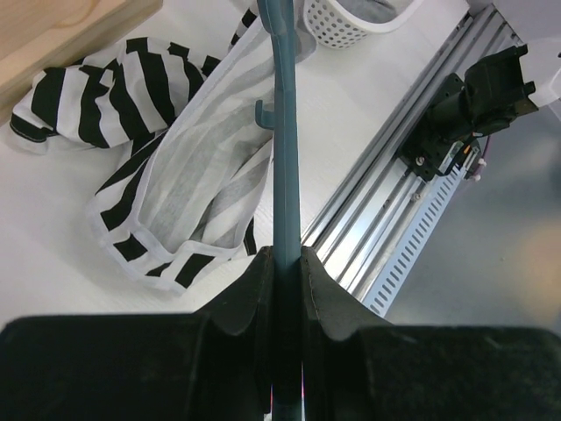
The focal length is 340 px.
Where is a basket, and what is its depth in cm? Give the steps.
Location: (336, 28)
Edge pixels: (306, 24), (401, 24)
Apparent size = 401 - 306 = 95 px
Actual size ≈ 12.1 cm
Distance = focal length · actual size / apparent size = 340 · 12.1 / 95 = 43.3 cm
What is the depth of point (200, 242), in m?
0.335
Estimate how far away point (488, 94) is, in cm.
40.7
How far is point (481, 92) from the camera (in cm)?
41.5
